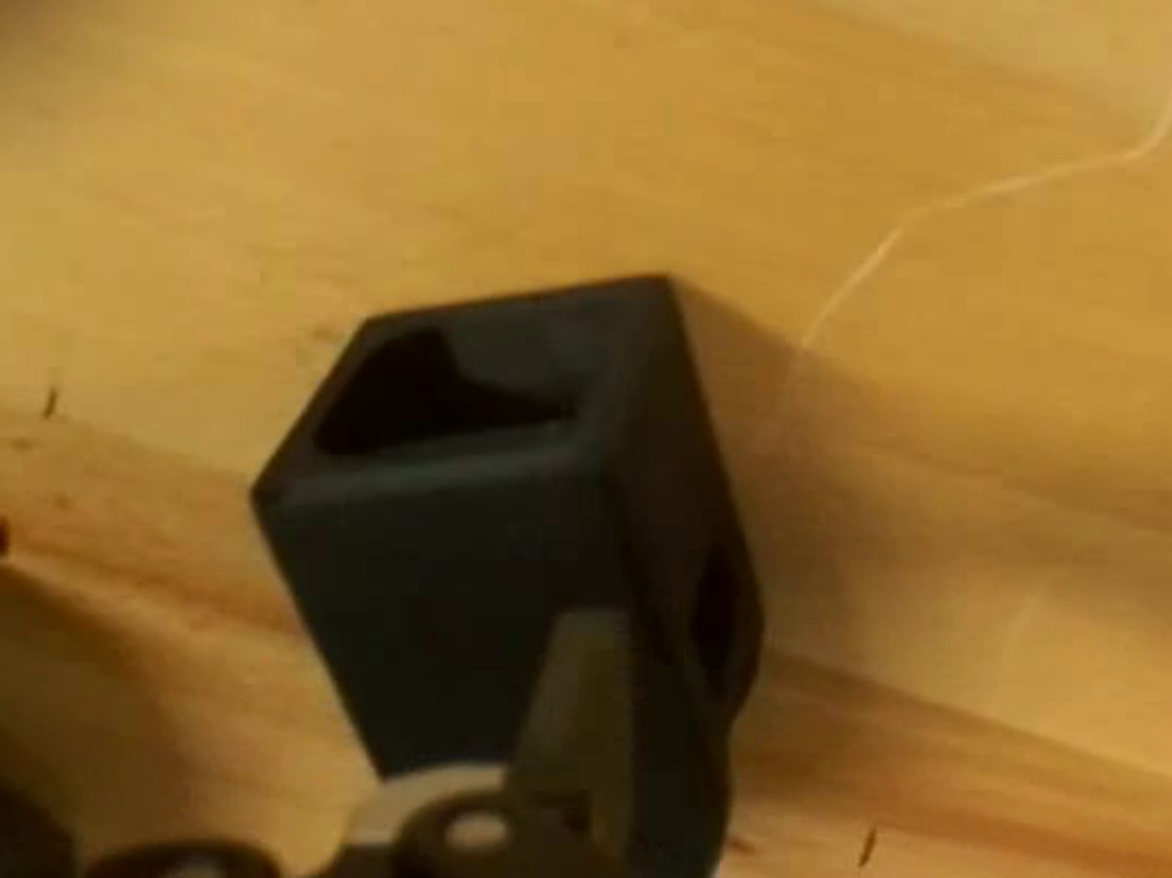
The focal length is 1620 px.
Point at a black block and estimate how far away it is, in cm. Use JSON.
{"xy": [495, 495], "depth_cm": 17.8}
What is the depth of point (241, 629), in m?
0.26
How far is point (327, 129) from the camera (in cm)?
20.6
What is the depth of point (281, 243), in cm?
21.6
